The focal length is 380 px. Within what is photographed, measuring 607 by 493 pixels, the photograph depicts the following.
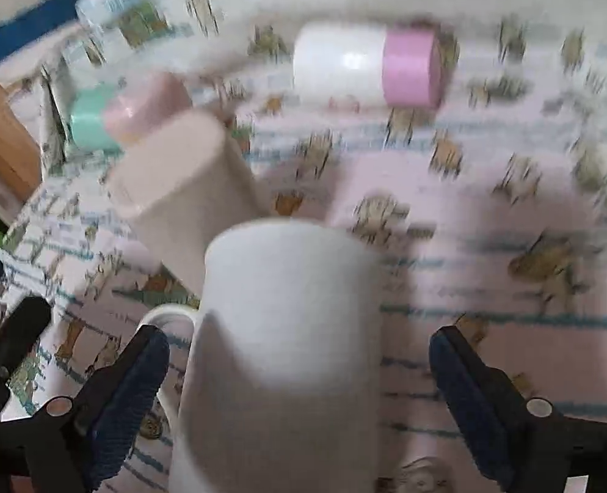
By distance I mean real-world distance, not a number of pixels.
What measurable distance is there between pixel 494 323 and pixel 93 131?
48.9 centimetres

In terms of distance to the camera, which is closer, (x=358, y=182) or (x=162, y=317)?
(x=162, y=317)

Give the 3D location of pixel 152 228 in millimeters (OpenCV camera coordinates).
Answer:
(-67, -8, 157)

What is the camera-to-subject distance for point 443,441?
0.476 ft

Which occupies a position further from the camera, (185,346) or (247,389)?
(185,346)

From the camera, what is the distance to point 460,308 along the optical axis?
0.18 m

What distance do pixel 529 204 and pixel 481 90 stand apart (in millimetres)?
133

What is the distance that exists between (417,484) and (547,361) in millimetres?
83

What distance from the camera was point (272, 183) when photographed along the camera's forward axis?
0.960ft

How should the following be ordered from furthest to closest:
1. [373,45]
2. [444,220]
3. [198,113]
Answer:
[373,45]
[444,220]
[198,113]

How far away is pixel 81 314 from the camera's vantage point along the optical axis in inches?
11.07

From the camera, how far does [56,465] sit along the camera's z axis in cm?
5.1

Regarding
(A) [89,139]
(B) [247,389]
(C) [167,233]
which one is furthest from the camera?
(A) [89,139]

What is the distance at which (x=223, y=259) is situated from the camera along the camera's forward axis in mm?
148

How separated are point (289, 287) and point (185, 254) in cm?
6.7

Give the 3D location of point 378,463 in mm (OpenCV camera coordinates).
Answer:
(34, 100, 150)

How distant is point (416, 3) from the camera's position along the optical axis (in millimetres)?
261

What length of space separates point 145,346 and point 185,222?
0.252 feet

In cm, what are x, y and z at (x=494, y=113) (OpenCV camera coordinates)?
(15.0, -10.2, 25.4)

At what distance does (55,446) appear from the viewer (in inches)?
2.18

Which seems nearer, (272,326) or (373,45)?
(272,326)

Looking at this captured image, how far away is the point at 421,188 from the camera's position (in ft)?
0.78

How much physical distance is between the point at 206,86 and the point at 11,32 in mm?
356
